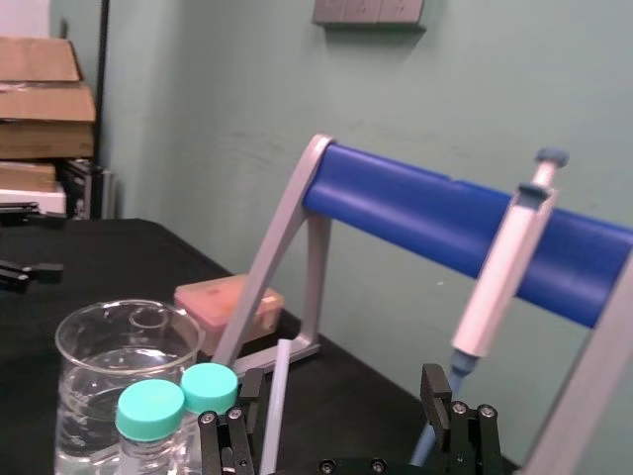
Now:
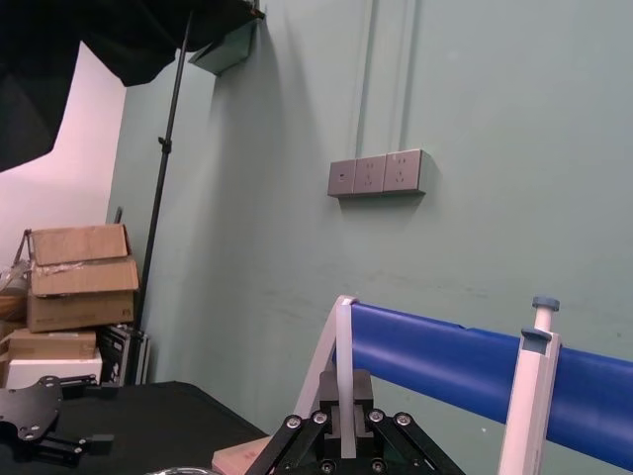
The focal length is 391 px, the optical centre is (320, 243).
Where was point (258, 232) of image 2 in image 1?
[229, 63]
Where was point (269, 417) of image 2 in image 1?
[236, 258]
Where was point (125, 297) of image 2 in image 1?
[81, 129]
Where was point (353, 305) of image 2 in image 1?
[330, 146]
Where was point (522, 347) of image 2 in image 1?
[515, 203]
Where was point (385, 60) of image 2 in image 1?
out of view
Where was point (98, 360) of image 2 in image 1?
[60, 194]
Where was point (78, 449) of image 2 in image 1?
[23, 276]
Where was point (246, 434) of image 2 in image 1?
[212, 273]
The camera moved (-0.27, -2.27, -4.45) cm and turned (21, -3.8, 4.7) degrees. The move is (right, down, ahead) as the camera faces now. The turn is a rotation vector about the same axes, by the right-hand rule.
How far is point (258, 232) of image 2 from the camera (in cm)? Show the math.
In image 1: (229, 63)
Lens distortion: small
Corrected for the turn = (229, 63) rotated by (-21, 3.8, -4.7) degrees = (255, 225)
Shift in y = 225 - 232 = -7 px, too small to triangulate
Depth by eye ≈ 125.5 cm
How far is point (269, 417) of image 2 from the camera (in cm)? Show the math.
In image 1: (236, 258)
Lens distortion: small
Corrected for the turn = (236, 258) rotated by (-21, 3.8, -4.7) degrees = (265, 416)
Shift in x = 265 - 269 = -4 px, too small to triangulate
Depth by eye ≈ 110.8 cm
